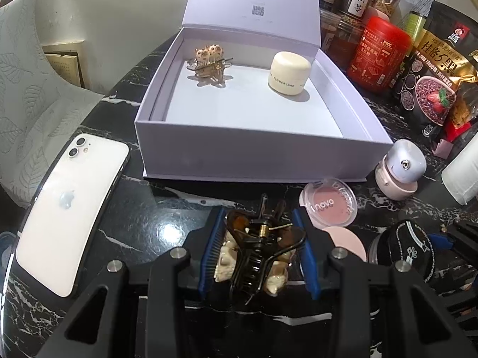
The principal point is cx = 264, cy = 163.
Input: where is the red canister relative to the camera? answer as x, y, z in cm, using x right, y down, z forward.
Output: (23.5, -19.5, 34.6)
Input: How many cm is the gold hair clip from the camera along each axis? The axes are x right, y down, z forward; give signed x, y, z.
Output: (-6.5, -11.2, 26.0)
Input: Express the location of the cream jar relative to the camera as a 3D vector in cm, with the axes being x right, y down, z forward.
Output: (3.8, -10.4, 27.0)
